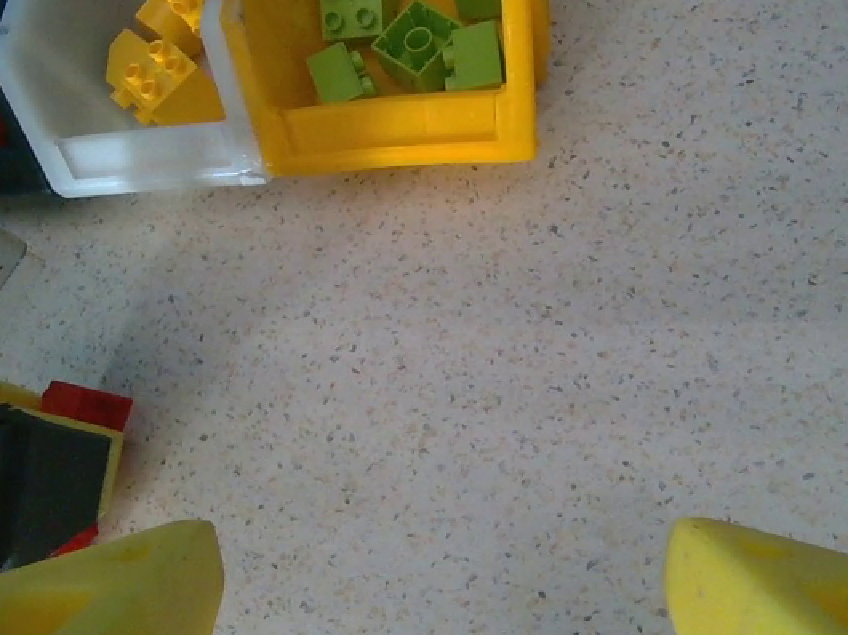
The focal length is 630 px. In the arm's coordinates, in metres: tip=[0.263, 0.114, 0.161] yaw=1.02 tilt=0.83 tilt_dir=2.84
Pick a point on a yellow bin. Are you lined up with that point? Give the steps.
Yellow bin: at (272, 2)
Where the gripper would land, going straight down: (550, 545)
Offset right in the image ~ -0.095 m
Offset up in the image ~ 0.219 m
Image right, in the arm's axes = (cos(yaw), sin(yaw)) = (cos(1.02), sin(1.02)) = (0.523, 0.852)
Image up, in the arm's axes = (-sin(yaw), cos(yaw)) = (-0.852, 0.523)
Move = offset right * image right + offset up * image up = -0.095 * (0.523, 0.852) + 0.219 * (-0.852, 0.523) = (-0.236, 0.034) m
New position = tip + move = (0.263, 0.114) + (-0.236, 0.034) = (0.027, 0.148) m
Length of the move = sqrt((-0.236)**2 + 0.034**2) = 0.238 m
Lined up (within 0.02 m)? 0.238 >= 0.02, so no
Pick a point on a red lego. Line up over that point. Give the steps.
Red lego: at (98, 408)
Where the gripper would land, going straight down: (550, 545)
Offset right in the image ~ -0.199 m
Offset up in the image ~ 0.060 m
Image right, in the arm's axes = (cos(yaw), sin(yaw)) = (cos(1.02), sin(1.02)) = (0.523, 0.852)
Image up, in the arm's axes = (-sin(yaw), cos(yaw)) = (-0.852, 0.523)
Move = offset right * image right + offset up * image up = -0.199 * (0.523, 0.852) + 0.060 * (-0.852, 0.523) = (-0.155, -0.138) m
New position = tip + move = (0.263, 0.114) + (-0.155, -0.138) = (0.108, -0.024) m
Length of the move = sqrt((-0.155)**2 + (-0.138)**2) = 0.208 m
Lined up before the move (within 0.02 m)? 0.208 >= 0.02, so no
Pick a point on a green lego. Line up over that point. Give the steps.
Green lego: at (410, 45)
Where the gripper would land, going straight down: (550, 545)
Offset right in the image ~ -0.046 m
Offset up in the image ~ 0.217 m
Image right, in the arm's axes = (cos(yaw), sin(yaw)) = (cos(1.02), sin(1.02)) = (0.523, 0.852)
Image up, in the arm's axes = (-sin(yaw), cos(yaw)) = (-0.852, 0.523)
Move = offset right * image right + offset up * image up = -0.046 * (0.523, 0.852) + 0.217 * (-0.852, 0.523) = (-0.209, 0.074) m
New position = tip + move = (0.263, 0.114) + (-0.209, 0.074) = (0.054, 0.188) m
Length of the move = sqrt((-0.209)**2 + 0.074**2) = 0.222 m
Lined up before the move (within 0.02 m)? 0.222 >= 0.02, so no
